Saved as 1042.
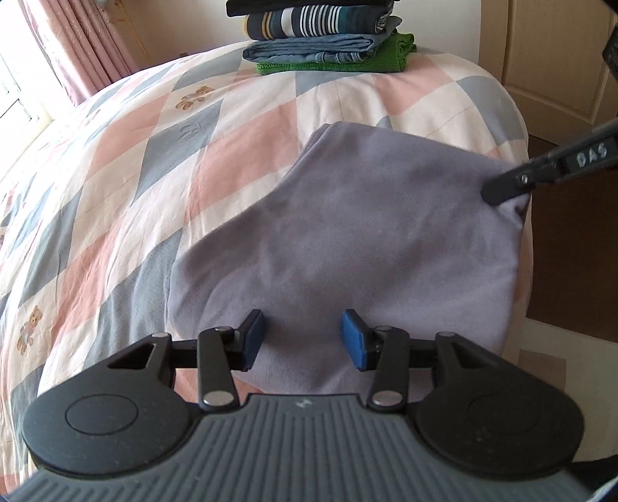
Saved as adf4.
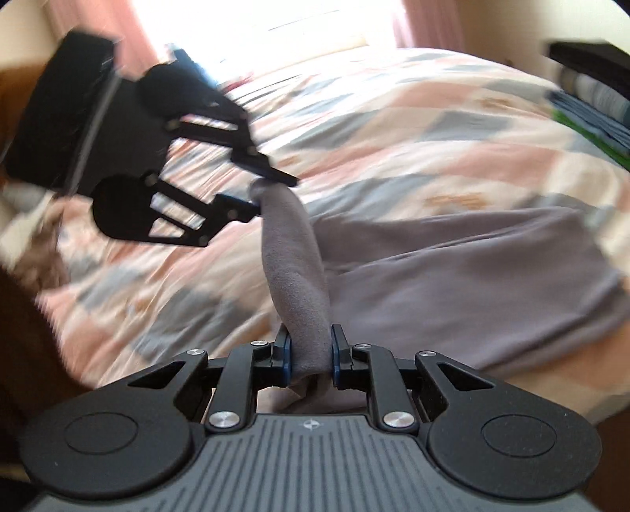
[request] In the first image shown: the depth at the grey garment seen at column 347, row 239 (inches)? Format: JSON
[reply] {"answer_in": 6.9}
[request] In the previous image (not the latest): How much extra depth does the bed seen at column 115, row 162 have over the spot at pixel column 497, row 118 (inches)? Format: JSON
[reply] {"answer_in": 4.3}
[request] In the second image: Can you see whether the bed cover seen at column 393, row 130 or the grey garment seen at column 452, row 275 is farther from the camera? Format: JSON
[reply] {"answer": "bed cover"}
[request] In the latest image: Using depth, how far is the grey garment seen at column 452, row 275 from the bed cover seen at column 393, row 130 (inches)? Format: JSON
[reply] {"answer_in": 15.1}
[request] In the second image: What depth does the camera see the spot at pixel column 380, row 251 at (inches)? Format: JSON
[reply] {"answer_in": 11.6}
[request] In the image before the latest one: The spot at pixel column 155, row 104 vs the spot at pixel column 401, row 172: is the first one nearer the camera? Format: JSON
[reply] {"answer": false}
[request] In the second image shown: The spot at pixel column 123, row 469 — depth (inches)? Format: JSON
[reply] {"answer_in": 1.4}
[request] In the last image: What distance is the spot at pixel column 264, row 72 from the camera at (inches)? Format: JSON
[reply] {"answer_in": 88.5}
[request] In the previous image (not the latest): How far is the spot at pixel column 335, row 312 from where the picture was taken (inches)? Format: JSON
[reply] {"answer_in": 6.2}
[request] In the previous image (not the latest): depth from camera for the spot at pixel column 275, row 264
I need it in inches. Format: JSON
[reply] {"answer_in": 6.9}
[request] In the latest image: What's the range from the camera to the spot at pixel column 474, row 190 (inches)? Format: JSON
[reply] {"answer_in": 12.7}
